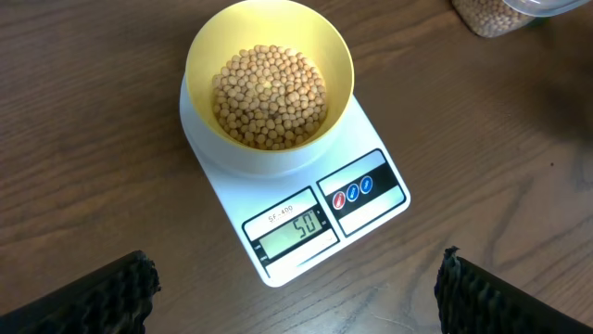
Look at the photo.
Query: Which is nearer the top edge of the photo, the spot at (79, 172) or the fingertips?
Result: the spot at (79, 172)
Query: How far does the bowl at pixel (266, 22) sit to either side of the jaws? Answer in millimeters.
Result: left 25 millimeters
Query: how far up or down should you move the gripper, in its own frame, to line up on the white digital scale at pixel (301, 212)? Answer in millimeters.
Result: down 75 millimeters
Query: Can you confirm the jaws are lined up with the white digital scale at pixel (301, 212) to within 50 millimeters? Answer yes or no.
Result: no
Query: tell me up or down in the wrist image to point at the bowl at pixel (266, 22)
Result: up
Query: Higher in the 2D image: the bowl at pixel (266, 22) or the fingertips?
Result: the bowl at pixel (266, 22)
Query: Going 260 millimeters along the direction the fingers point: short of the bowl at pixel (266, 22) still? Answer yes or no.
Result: no
